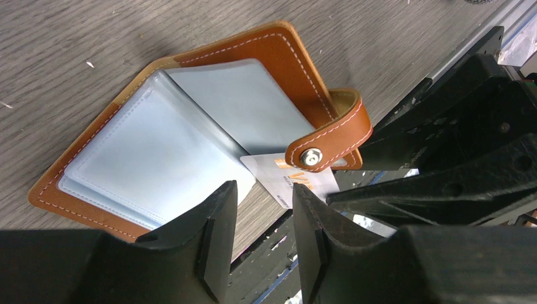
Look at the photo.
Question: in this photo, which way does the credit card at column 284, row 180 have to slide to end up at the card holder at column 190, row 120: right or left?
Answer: left

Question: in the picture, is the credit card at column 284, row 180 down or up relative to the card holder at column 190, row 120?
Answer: down

